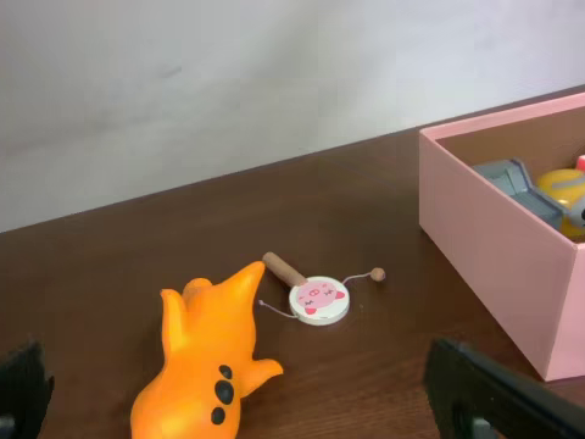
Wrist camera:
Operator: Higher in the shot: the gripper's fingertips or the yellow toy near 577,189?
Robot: the yellow toy near 577,189
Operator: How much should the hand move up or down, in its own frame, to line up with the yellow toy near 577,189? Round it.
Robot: down by 4 centimeters
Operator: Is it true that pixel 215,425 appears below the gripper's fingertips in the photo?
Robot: yes
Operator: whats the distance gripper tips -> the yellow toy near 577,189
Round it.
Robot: approx. 35 centimeters
